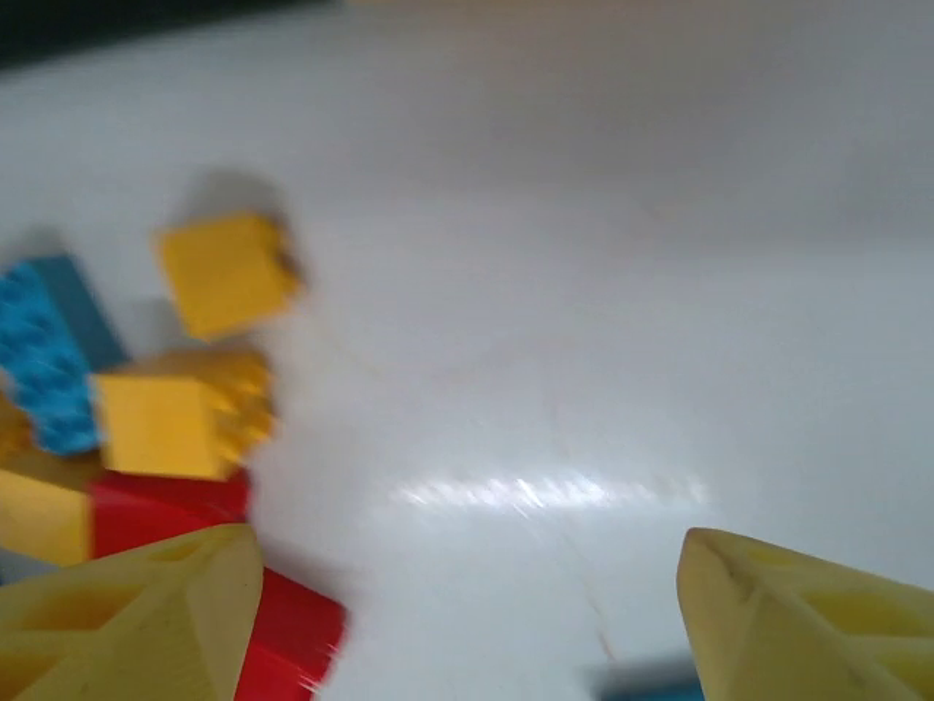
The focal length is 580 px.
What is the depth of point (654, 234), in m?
0.16
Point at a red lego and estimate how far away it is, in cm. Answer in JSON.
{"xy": [299, 624], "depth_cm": 19.9}
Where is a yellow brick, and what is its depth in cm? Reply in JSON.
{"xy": [183, 412], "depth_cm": 16.9}
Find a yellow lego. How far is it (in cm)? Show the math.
Position in the image: (231, 278)
Endpoints: (174, 291), (283, 254)
Span in the image = sqrt((283 - 174)^2 + (291 - 254)^2) = 115 px
True span: about 3.4 cm
Depth = focal length * true span / span in the image = 580 * 3.4 / 115 = 17.1 cm
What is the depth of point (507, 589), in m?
0.20
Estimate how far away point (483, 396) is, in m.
0.18
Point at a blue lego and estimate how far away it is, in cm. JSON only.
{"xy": [56, 336], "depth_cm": 18.7}
